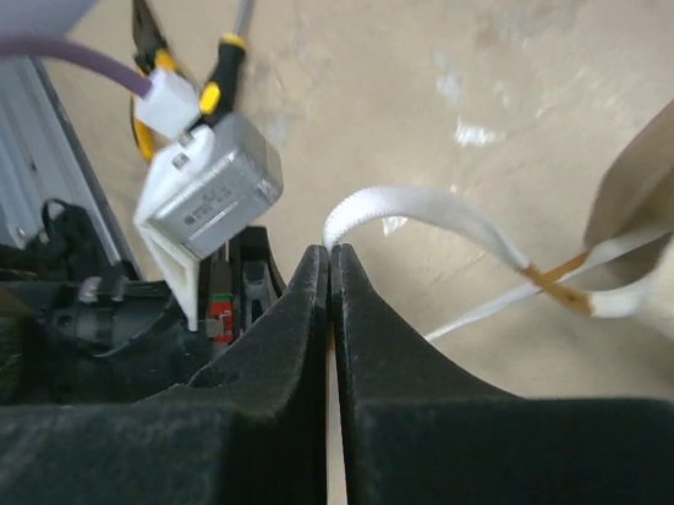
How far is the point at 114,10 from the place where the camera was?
485mm

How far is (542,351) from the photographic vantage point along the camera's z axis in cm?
30.6

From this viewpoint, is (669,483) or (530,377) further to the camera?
(530,377)

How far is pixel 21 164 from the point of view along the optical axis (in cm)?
48.2

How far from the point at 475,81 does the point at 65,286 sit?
269mm

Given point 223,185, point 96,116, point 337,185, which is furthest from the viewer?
point 96,116

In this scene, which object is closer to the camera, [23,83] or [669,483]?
[669,483]

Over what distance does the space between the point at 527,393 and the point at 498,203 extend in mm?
114

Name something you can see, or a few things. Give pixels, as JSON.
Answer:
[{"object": "ribbon", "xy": [420, 204]}]

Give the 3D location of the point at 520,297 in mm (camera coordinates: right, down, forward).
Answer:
(105, 26, 307)

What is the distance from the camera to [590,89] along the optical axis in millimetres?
320

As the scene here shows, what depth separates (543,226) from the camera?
31.6cm

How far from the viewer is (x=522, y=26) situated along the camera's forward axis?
0.340 meters

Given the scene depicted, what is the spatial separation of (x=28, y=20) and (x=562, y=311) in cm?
55.1

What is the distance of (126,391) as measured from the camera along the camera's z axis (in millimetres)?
237

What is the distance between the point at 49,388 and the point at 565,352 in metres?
0.263

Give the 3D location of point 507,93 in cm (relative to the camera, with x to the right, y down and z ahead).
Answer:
(10.6, -10.0, 33.6)

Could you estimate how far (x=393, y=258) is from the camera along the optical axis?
13.58 inches
